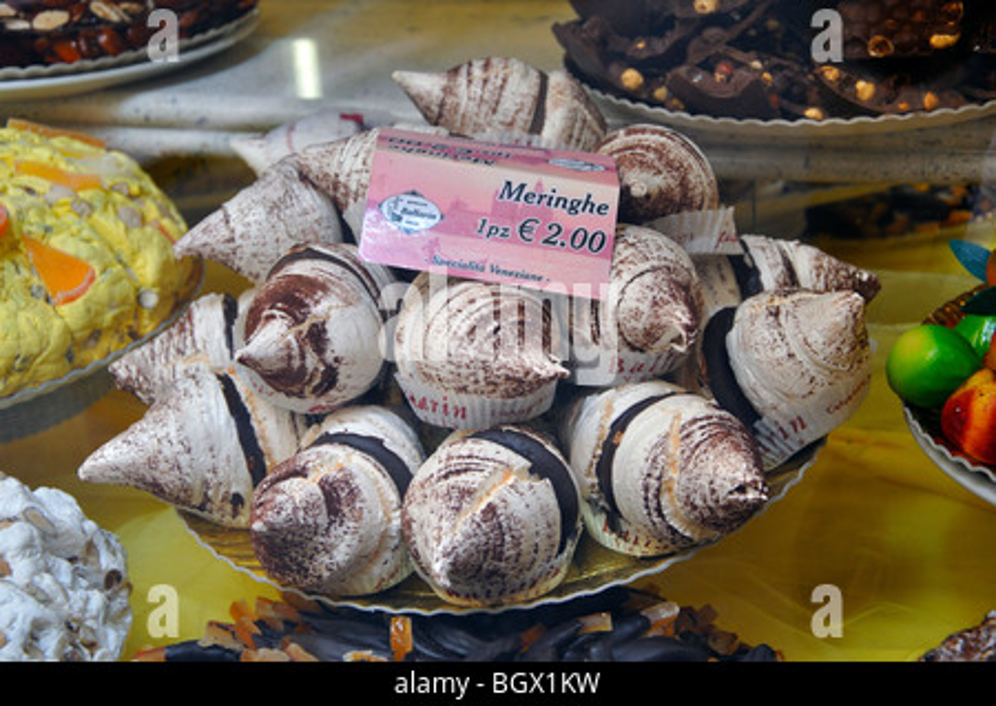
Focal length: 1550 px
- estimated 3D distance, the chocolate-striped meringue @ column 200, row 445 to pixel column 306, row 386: 56 mm.
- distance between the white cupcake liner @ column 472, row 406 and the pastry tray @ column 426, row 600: 89 mm.
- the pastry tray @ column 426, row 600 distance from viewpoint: 682 mm.
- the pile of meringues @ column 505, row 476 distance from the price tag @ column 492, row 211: 119 mm.
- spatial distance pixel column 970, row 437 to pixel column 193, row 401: 356 mm.
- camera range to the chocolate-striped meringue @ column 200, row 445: 691 mm.
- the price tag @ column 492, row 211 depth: 679 mm.
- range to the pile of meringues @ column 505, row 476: 647 mm.
